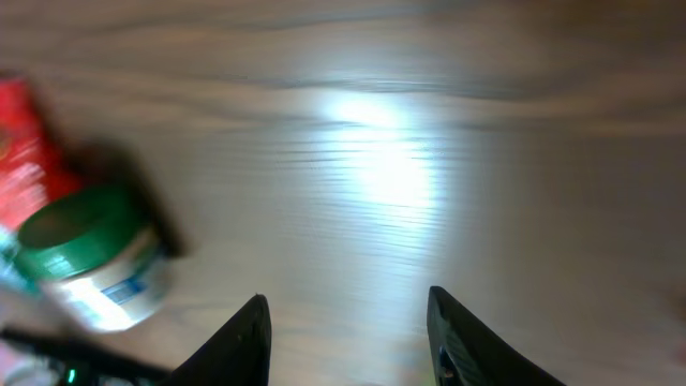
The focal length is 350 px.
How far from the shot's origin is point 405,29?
0.129 m

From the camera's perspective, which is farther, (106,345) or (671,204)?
(106,345)

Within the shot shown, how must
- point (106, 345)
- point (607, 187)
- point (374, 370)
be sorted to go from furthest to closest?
point (106, 345)
point (374, 370)
point (607, 187)

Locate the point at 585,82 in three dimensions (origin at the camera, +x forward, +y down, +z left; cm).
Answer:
(12.3, -3.9, -8.8)

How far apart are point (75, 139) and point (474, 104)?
0.793ft

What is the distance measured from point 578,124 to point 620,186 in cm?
3.5

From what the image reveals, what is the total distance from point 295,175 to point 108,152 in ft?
0.427

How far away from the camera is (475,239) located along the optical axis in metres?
0.182

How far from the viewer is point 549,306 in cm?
19.9

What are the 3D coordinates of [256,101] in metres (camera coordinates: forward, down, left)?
(0.167, -0.043, 0.040)

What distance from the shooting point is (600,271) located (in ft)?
0.568

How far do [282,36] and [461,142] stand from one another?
0.289 ft

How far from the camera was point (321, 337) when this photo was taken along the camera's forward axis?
299 millimetres

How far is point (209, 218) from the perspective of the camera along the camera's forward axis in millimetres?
236

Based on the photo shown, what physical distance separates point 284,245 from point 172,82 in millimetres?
118

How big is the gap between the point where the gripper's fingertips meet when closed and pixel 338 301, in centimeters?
16.8

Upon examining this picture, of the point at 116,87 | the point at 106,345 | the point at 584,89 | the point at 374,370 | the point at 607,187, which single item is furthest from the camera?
the point at 106,345

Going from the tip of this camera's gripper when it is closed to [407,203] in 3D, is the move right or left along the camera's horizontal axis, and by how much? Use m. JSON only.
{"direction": "right", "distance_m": 0.035}

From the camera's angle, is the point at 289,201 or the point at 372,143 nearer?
the point at 372,143

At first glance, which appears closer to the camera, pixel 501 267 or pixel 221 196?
pixel 501 267

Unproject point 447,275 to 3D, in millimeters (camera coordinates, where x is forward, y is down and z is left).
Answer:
(206, 50, -64)

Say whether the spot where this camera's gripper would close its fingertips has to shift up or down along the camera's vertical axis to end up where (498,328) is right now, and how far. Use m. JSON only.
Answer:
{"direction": "down", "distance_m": 0.054}

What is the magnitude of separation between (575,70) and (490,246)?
0.094 m

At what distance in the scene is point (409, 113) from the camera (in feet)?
0.490

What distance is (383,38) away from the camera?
0.133m

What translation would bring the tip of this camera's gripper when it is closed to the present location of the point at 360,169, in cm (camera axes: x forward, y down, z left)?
(8.0, -4.6, -1.1)

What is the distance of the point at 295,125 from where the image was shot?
0.557 feet
